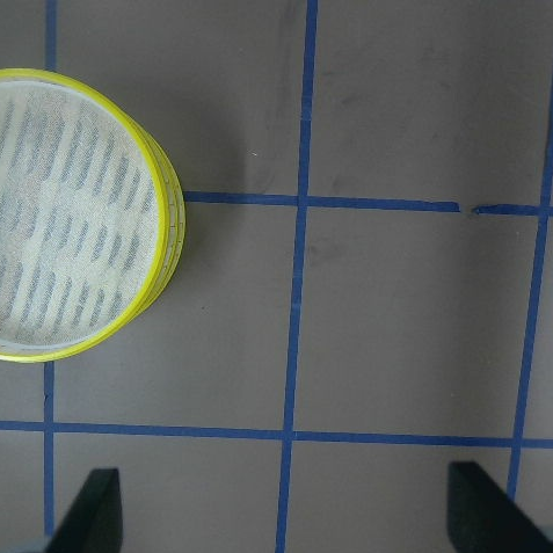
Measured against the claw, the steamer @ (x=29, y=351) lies left.
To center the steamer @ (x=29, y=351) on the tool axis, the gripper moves 18.0 centimeters to the left and 2.5 centimeters down.
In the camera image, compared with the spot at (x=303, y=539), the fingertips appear higher.
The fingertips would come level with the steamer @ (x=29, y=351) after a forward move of 26.5 centimeters.
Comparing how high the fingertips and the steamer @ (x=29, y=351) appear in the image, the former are lower.
